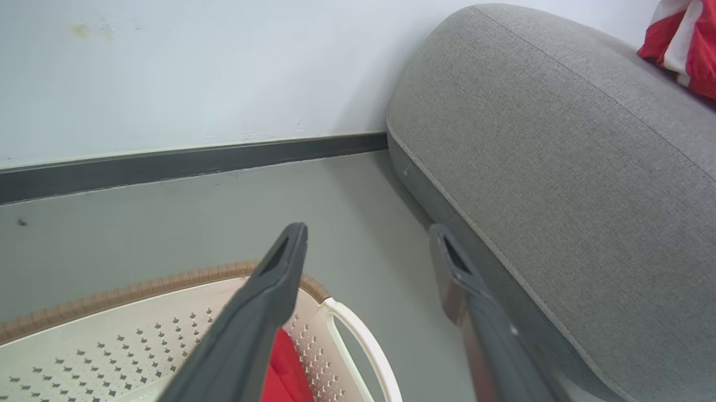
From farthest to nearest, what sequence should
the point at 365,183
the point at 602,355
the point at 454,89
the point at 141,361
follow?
1. the point at 365,183
2. the point at 454,89
3. the point at 602,355
4. the point at 141,361

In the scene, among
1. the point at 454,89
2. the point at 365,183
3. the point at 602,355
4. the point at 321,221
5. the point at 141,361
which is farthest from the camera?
the point at 365,183

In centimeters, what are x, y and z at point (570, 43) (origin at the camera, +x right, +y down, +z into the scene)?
(24.6, -18.2, 34.3)

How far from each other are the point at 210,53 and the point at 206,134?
11.1 cm

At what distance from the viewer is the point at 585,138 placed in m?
0.302

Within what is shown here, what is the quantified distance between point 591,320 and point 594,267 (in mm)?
63

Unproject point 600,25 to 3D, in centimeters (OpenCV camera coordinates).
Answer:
(59.4, -43.2, 71.9)

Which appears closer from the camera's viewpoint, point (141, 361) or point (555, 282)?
point (141, 361)

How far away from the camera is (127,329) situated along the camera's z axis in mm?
211

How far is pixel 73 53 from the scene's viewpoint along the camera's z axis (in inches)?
11.52

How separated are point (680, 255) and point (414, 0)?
17.45 inches

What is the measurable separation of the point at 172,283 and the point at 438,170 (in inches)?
14.12

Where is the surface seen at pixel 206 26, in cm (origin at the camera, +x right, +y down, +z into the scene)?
(-16.4, -19.1, 33.8)

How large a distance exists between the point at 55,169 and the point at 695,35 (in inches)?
29.03

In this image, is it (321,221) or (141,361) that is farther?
(321,221)

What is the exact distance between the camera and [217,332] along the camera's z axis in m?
0.062

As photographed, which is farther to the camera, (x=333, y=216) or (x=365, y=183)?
(x=365, y=183)

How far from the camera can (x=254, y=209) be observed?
451mm

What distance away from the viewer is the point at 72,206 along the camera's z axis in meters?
0.360

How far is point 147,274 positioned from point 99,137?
17.3 centimetres

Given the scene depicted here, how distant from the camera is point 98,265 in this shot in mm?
326

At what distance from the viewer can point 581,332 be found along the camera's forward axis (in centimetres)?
32.1

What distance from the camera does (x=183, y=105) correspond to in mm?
386
